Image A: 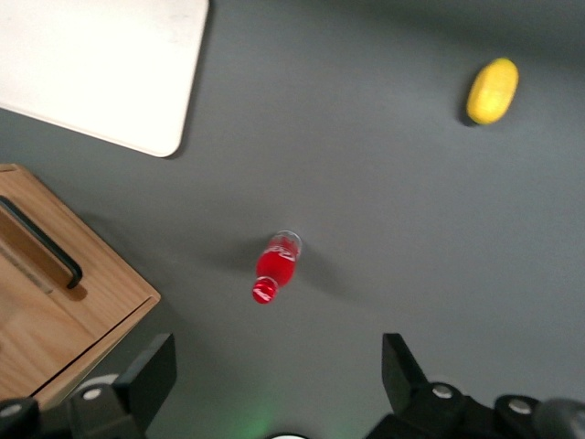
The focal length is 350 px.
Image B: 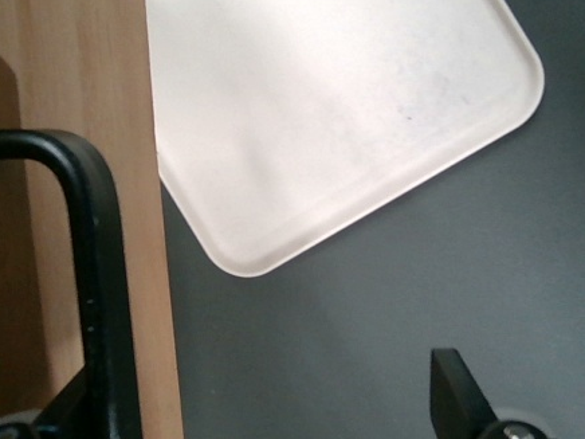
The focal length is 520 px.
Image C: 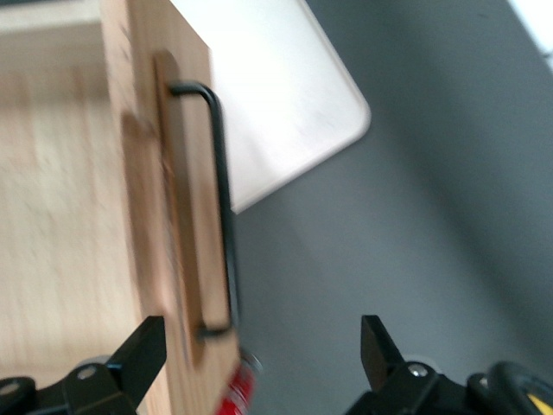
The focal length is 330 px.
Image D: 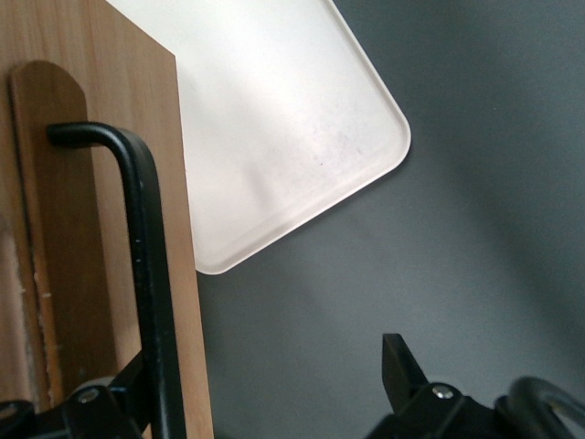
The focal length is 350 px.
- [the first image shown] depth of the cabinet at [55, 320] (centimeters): 45.3
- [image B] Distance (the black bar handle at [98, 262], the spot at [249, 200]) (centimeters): 27.5
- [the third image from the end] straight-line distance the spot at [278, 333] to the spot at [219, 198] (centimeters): 11.4
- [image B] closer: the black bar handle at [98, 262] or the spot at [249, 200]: black bar handle at [98, 262]
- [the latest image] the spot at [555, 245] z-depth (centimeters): 32.8
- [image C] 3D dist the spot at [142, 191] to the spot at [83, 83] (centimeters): 15.4
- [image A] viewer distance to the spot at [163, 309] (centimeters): 65.2
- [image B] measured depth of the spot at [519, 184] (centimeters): 35.1
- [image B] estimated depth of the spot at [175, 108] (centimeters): 38.8
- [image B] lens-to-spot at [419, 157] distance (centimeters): 36.1
